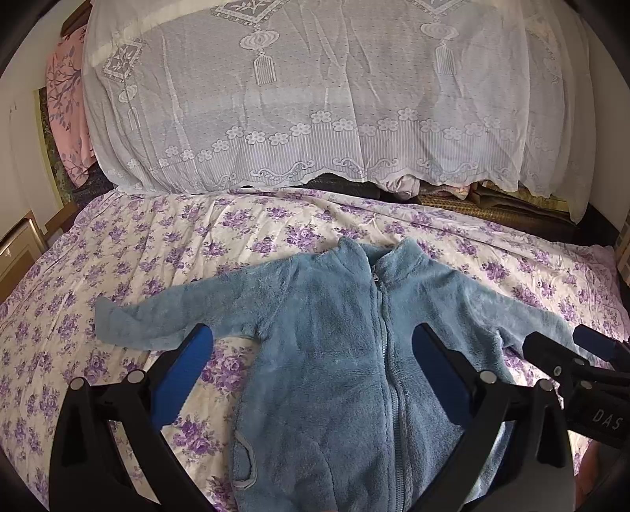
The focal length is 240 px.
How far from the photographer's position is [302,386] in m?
0.25

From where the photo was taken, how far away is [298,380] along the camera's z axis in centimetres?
26.0

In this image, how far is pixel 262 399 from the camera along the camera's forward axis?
235 mm

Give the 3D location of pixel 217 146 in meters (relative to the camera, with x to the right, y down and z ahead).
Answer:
(-0.265, -0.316, 0.595)

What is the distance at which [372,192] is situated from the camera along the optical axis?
636mm

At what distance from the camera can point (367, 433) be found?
0.20 m

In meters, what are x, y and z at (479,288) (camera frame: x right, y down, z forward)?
(0.298, 0.053, 0.355)

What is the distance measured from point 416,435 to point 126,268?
23.42 inches

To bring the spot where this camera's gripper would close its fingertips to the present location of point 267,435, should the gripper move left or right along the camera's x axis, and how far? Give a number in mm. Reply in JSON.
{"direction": "left", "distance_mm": 47}

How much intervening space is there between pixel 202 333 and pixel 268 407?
0.609 feet

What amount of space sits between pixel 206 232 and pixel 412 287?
424 mm

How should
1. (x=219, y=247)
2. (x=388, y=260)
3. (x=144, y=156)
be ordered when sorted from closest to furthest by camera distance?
(x=388, y=260) → (x=219, y=247) → (x=144, y=156)

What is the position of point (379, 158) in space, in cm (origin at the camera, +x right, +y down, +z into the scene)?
(17.6, -26.0, 57.4)

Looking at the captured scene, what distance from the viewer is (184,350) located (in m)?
0.08

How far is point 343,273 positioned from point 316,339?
12.9cm

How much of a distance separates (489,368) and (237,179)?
2.387 feet

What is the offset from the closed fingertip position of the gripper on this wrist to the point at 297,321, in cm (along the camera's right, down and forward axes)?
(-2.0, 5.0, 19.2)

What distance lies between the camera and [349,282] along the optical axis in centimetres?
37.9

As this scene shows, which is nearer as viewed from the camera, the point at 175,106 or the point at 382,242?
the point at 382,242

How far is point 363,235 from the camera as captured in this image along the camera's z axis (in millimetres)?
472

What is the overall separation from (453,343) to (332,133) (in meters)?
0.54

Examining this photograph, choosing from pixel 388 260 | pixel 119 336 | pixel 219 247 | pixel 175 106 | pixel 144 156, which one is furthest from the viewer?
pixel 144 156

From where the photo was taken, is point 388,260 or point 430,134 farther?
point 430,134

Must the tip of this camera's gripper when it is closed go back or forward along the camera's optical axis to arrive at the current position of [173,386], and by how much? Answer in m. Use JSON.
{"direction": "back", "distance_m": 0.061}

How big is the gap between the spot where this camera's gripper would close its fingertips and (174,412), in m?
0.09

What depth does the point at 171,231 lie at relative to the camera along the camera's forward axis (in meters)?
0.52
